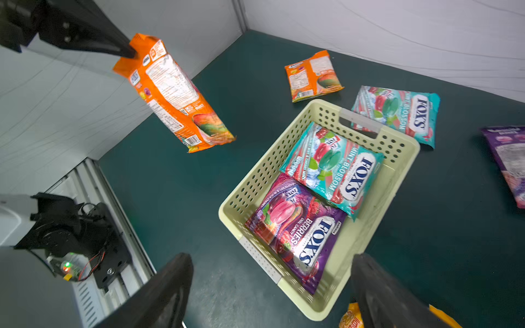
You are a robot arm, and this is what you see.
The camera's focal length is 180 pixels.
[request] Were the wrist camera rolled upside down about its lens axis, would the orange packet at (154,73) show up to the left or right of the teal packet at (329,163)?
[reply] right
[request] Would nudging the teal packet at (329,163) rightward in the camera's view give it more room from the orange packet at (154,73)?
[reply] yes
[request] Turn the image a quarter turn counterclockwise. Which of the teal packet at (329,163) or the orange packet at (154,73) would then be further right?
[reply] the teal packet
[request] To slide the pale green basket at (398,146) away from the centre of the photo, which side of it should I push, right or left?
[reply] left
